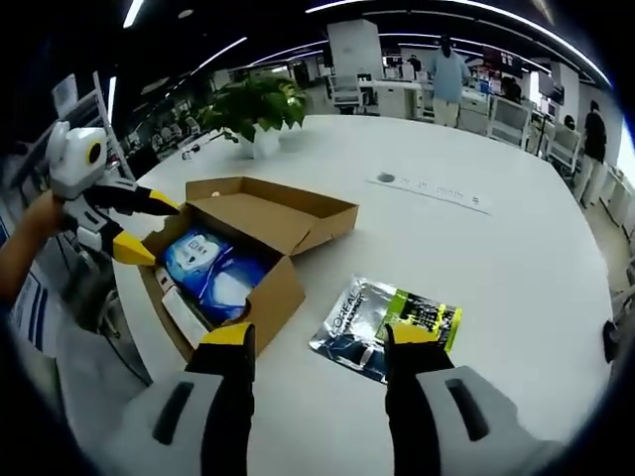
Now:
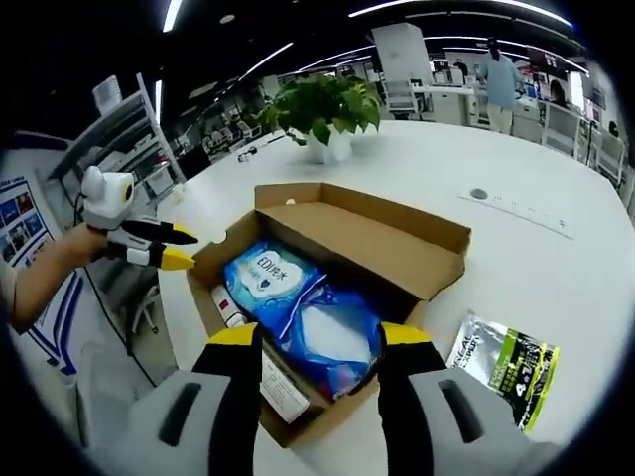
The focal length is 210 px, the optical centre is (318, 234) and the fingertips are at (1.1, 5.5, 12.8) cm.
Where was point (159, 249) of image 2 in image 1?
[112, 232]
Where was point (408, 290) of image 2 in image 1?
[278, 249]
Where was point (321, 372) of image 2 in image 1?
[221, 314]
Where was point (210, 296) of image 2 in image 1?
[154, 276]
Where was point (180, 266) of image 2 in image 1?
[131, 260]
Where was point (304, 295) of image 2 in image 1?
[216, 263]
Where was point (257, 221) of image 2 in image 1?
[189, 211]
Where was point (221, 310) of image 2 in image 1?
[162, 285]
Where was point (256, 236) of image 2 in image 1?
[189, 224]
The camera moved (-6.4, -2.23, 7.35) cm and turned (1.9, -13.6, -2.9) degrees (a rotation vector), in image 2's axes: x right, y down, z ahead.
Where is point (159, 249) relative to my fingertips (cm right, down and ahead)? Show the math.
Match in image 1: (112, 232)
Lens distortion: too large to triangulate
Depth ≈ 20.0 cm
Right of the camera ≈ -19.4 cm
Down from the camera ≈ 1.8 cm
Offset = (right, down, depth) - fingertips = (-19.4, 1.8, 20.0) - (1.1, 5.5, 12.8) = (-20.5, -3.7, 7.2) cm
Between the fingers? no
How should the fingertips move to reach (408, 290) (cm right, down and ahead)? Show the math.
Match in image 1: (278, 249)
Lens distortion: too large to triangulate
Depth ≈ 15.3 cm
Right of the camera ≈ 7.2 cm
Down from the camera ≈ 4.5 cm
Offset = (right, down, depth) - fingertips = (7.2, 4.5, 15.3) - (1.1, 5.5, 12.8) = (6.1, -1.0, 2.5) cm
Between the fingers? no
